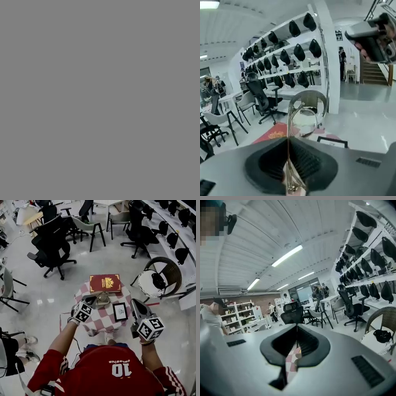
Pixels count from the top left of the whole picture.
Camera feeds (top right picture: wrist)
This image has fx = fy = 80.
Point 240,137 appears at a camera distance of 45.9 inches.
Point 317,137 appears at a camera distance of 15.6 inches.
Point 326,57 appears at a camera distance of 55.3 inches.
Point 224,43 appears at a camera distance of 70.5 inches.
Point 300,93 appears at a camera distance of 49.6 inches.
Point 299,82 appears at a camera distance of 47.0 inches.
